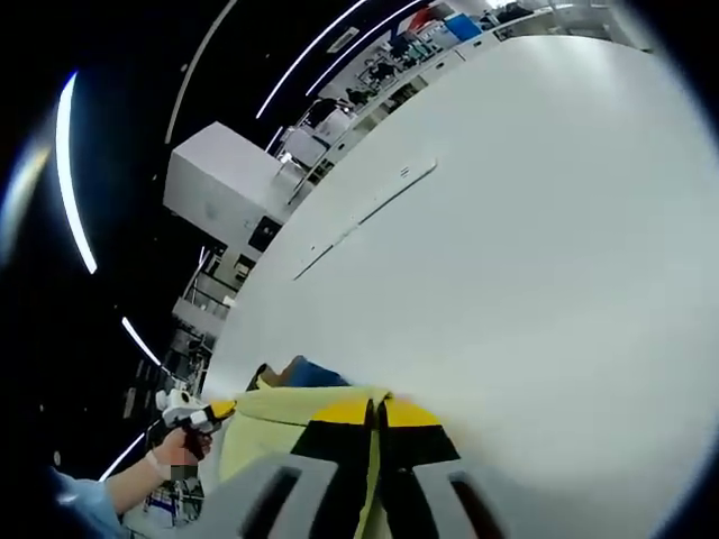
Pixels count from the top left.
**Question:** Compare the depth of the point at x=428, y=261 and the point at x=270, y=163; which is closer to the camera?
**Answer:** The point at x=428, y=261

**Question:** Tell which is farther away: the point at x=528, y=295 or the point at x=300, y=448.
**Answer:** The point at x=528, y=295

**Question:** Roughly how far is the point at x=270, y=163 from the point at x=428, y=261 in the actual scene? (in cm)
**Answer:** Around 325.5 centimeters

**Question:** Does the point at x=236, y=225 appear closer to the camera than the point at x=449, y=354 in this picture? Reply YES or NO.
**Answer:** NO

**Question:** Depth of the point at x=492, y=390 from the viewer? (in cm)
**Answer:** Around 8.2 centimeters

